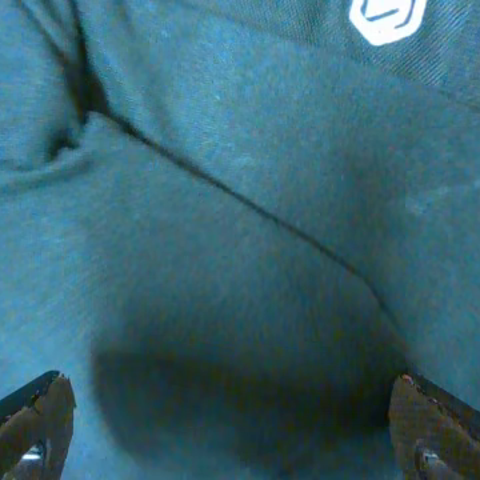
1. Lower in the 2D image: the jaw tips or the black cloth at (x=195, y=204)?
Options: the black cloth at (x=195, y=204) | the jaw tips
the jaw tips
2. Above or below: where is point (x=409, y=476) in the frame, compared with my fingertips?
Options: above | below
below
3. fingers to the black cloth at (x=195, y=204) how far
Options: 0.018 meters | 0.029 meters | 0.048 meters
0.048 meters
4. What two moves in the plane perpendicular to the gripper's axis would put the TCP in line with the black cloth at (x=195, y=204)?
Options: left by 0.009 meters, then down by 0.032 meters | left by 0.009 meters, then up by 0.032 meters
left by 0.009 meters, then up by 0.032 meters
